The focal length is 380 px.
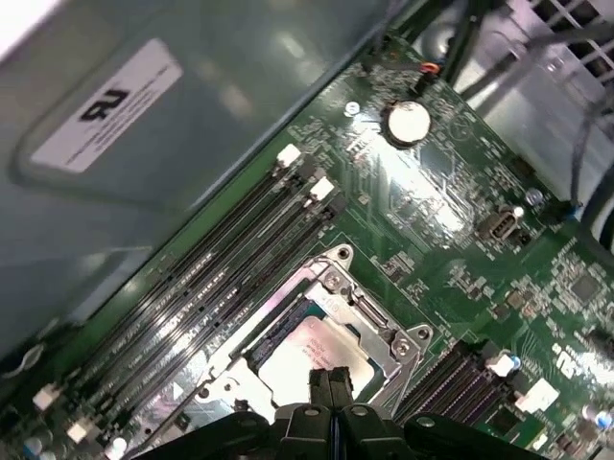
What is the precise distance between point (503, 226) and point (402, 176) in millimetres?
52

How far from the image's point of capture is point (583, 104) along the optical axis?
0.668ft

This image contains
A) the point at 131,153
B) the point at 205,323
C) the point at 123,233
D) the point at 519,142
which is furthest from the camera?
the point at 519,142

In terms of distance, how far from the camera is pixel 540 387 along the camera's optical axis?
18.9cm

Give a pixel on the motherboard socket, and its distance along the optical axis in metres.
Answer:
(382, 324), 0.179 metres

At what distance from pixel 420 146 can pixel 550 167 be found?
0.08 m

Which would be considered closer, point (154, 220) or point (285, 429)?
point (285, 429)

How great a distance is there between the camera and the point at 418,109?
0.18 m

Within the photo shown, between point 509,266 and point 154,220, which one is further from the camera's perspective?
point 509,266

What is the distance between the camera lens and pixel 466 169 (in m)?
0.19

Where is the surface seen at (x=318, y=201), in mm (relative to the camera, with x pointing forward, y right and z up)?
(174, 6, 15)

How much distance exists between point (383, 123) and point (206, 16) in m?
0.13

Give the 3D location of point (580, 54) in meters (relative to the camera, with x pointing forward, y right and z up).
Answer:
(0.193, 0.141, 0.092)

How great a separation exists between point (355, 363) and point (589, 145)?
173mm

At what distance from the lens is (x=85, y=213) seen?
96 mm

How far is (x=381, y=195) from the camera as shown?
7.29 inches

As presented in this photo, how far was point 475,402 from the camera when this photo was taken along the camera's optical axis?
18.2 centimetres

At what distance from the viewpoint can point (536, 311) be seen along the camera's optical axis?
189 millimetres
